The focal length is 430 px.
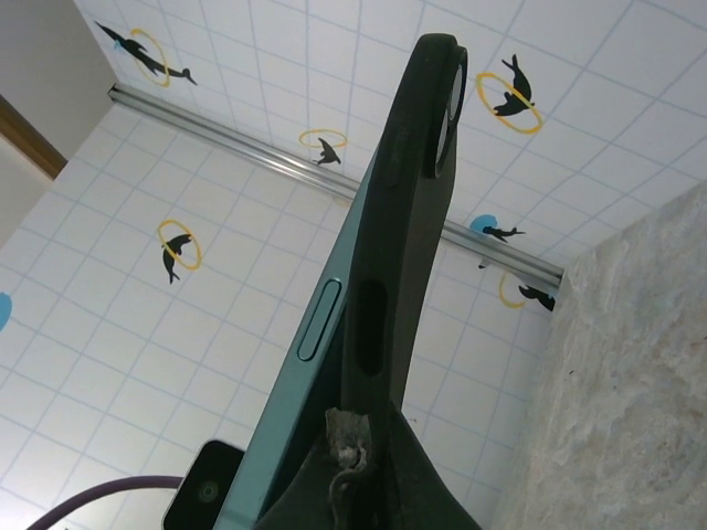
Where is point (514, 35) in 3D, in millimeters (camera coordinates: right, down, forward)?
(165, -242, 452)

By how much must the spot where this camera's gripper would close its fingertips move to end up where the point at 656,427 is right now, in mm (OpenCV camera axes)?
(279, 118, 307)

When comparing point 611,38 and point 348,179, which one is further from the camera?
point 348,179

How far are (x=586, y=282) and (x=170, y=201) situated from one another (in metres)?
0.743

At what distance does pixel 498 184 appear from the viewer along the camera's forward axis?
0.677 metres

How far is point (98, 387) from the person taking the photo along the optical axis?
708mm

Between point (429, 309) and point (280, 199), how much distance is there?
35.6cm

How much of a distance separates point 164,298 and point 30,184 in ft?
5.777

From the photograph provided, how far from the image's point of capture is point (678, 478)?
35.6 cm

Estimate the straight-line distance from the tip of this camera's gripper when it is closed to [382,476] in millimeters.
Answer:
24

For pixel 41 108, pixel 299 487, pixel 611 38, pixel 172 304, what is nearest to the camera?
pixel 299 487

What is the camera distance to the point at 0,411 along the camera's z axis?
68.3 centimetres

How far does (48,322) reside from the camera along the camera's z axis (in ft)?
2.403

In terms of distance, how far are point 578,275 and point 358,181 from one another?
0.423 metres

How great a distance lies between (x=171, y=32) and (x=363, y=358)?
0.763m

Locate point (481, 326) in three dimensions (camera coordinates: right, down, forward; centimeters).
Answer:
(22.8, 11.2, 79.9)

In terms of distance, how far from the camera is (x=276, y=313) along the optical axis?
77.3 cm

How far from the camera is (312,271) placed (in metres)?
0.804

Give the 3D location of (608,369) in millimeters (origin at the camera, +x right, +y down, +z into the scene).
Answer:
(302, 125, 516)

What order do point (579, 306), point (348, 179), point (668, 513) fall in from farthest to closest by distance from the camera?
point (348, 179) > point (579, 306) > point (668, 513)

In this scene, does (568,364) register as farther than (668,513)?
Yes

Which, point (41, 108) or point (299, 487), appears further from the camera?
point (41, 108)

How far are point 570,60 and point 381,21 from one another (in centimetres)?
21.4

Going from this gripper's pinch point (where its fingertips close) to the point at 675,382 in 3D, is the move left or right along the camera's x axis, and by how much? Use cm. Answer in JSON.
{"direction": "right", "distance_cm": 29.8}

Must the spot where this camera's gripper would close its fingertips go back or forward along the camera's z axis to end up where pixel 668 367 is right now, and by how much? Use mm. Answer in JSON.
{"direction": "forward", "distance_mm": 326}

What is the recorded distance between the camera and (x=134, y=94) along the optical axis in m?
0.860

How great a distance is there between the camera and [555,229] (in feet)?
2.346
